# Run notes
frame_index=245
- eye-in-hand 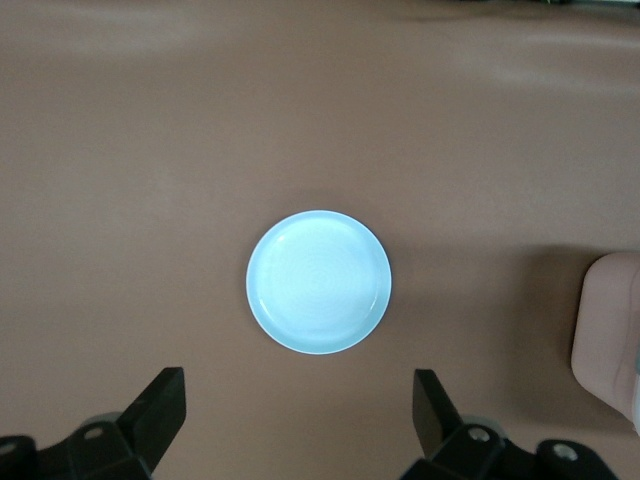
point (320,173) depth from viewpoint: 50.9 cm
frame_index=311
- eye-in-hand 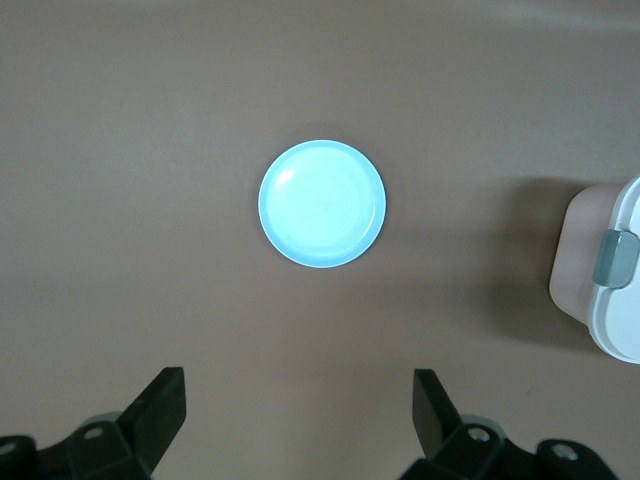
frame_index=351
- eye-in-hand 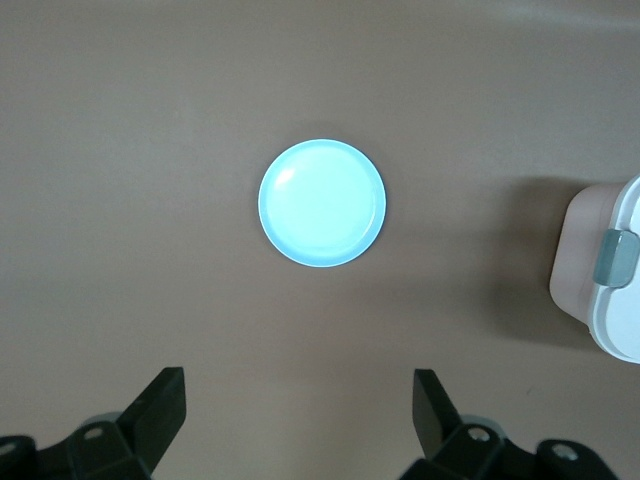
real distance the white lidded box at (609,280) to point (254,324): 47.4 cm
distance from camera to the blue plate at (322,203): 57.9 cm
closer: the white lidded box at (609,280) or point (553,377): The white lidded box at (609,280)
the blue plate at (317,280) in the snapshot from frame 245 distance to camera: 51.0 cm
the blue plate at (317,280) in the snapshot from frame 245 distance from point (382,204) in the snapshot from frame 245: 13.3 cm
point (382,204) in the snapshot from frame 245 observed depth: 51.6 cm
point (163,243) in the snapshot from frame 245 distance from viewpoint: 50.0 cm
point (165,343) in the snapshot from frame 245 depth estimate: 50.6 cm
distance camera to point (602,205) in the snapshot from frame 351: 48.6 cm
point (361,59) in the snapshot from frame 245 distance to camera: 50.6 cm
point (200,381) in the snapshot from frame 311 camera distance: 62.2 cm
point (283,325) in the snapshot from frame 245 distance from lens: 51.0 cm
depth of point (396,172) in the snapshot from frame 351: 57.7 cm
